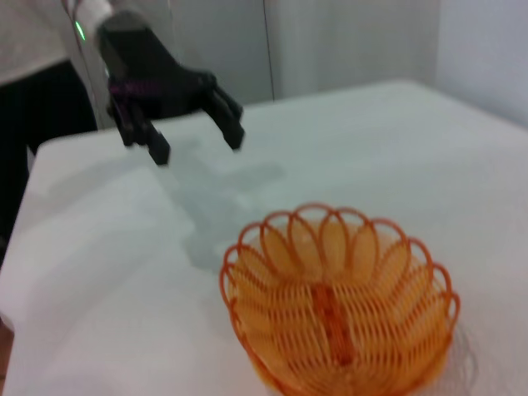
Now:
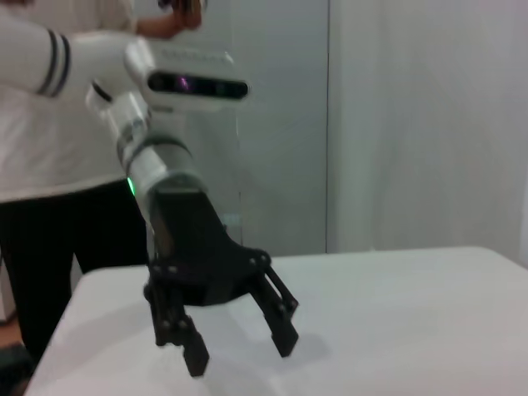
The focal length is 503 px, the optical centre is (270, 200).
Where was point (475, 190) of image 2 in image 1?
[402, 30]
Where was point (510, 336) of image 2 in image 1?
[417, 144]
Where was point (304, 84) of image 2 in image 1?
out of view
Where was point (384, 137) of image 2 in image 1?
out of view
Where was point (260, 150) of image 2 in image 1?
[194, 16]
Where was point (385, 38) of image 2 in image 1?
out of view
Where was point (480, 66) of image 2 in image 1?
out of view
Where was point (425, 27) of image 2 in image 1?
out of view
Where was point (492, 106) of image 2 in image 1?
out of view
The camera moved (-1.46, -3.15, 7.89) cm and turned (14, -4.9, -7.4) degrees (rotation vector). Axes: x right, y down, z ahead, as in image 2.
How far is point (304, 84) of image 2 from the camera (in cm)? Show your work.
Same point in image 1: out of view, so can't triangulate
Estimated depth ~ 186.2 cm
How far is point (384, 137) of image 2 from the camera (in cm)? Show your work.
Same point in image 1: out of view, so can't triangulate
Estimated depth ~ 146.2 cm
